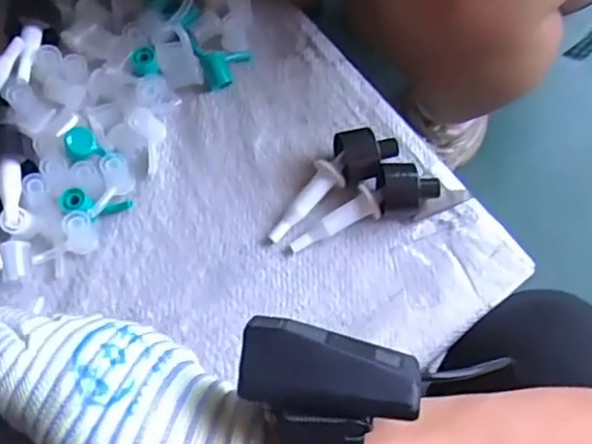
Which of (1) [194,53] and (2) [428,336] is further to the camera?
(1) [194,53]

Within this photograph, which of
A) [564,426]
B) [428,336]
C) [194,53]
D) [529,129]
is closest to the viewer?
[564,426]

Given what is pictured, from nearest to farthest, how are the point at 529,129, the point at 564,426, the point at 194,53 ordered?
1. the point at 564,426
2. the point at 194,53
3. the point at 529,129

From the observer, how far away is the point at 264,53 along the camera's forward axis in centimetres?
42.1

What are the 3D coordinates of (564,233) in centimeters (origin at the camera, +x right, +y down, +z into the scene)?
(43.4, 1.9, 102.9)

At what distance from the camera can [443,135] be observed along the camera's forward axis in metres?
0.72

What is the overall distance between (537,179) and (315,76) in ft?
2.36

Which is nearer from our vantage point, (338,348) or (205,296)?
(338,348)

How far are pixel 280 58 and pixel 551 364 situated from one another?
0.846ft

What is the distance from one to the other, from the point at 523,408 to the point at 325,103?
0.728 ft

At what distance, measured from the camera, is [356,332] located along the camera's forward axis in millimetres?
361

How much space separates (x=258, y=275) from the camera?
0.37m

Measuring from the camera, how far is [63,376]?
9.73 inches

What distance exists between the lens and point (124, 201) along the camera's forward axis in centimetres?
37.5

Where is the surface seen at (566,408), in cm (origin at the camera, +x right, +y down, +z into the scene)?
(12.0, 8.3, 28.0)

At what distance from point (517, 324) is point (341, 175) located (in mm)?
148

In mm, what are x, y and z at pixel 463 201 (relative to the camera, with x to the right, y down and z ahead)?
(103, -12, 391)

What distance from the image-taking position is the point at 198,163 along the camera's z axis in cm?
39.4

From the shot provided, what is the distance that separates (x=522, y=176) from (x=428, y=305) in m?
0.75

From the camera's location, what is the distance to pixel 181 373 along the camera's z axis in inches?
10.82

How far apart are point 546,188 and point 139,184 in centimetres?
81.2

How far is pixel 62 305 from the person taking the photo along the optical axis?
359 mm

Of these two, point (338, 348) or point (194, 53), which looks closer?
point (338, 348)
